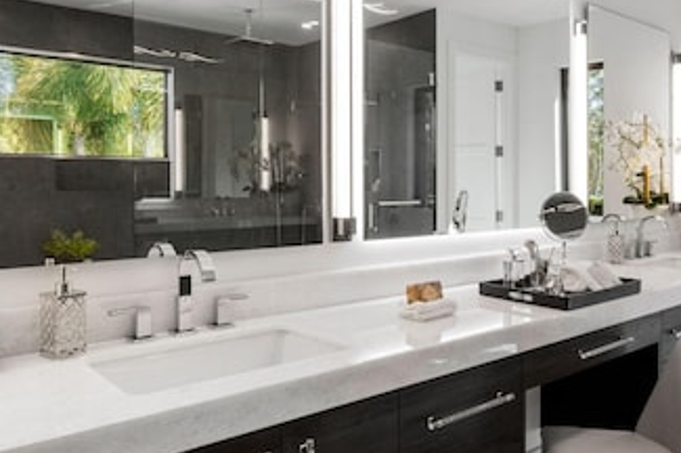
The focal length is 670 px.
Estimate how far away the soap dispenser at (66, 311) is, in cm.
152.4
